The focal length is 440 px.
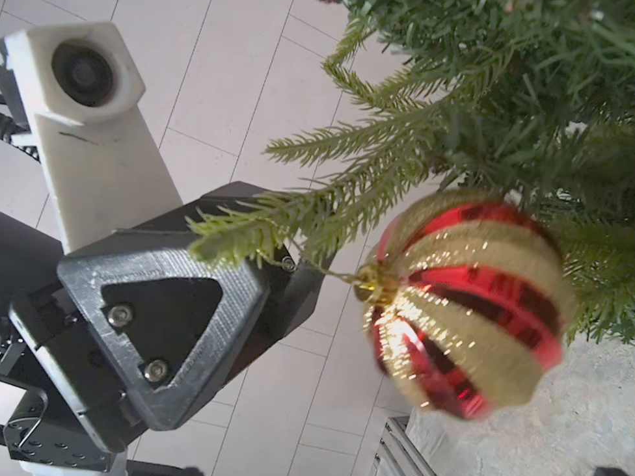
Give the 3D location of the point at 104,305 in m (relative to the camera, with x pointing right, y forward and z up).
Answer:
(-0.075, 0.177, -0.023)

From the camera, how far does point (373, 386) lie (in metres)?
0.873

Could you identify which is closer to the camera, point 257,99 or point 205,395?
point 205,395

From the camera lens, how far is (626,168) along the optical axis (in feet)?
0.479

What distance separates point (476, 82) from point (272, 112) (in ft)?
2.176

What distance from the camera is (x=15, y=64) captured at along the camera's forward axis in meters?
0.182

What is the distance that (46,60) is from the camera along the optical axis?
0.175 metres

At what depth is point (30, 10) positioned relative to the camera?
0.734 meters

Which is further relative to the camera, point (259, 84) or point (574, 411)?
point (259, 84)

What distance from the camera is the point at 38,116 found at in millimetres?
185

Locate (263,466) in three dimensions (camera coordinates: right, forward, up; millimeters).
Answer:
(-95, 879, -410)

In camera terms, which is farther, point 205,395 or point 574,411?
point 574,411

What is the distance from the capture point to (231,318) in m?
0.154

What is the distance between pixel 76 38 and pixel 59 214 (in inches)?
2.46

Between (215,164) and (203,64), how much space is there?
0.153 meters

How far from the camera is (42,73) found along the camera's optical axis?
6.91 inches

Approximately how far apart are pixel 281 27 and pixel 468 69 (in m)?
0.686
